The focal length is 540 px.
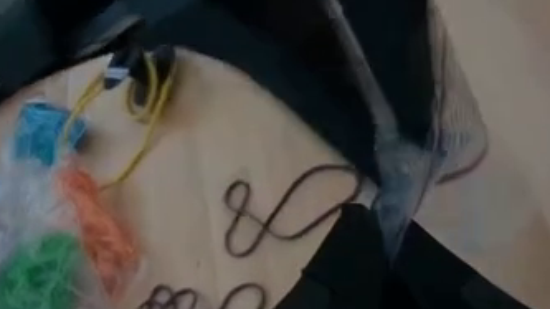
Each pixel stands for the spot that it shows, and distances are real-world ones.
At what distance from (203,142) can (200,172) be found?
27 mm

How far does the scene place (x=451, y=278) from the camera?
0.235ft

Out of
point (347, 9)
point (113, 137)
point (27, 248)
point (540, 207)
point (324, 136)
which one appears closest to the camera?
point (347, 9)

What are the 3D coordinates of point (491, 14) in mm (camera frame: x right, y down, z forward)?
(143, -92, 336)

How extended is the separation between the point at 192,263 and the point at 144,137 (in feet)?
0.492

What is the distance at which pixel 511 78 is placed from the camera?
30.9cm

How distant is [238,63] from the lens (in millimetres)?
134

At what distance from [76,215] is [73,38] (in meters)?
0.317

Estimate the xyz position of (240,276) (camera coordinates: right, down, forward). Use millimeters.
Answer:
(-23, 83, 374)

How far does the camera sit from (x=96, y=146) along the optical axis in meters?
0.548

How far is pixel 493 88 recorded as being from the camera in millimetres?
314

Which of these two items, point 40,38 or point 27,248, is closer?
point 40,38

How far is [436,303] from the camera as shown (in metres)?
0.066

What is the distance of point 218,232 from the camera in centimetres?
40.3

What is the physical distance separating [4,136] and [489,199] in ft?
1.910

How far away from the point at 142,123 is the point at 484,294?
476 mm

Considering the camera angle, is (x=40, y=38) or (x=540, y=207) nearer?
(x=40, y=38)

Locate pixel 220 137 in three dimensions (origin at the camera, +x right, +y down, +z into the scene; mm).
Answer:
(-43, -14, 444)

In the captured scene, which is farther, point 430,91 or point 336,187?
point 336,187

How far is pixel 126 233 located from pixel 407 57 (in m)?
0.383

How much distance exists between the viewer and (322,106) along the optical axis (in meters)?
0.135

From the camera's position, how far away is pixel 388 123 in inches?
5.33

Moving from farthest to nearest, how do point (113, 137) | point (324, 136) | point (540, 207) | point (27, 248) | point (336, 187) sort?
point (113, 137), point (27, 248), point (336, 187), point (540, 207), point (324, 136)
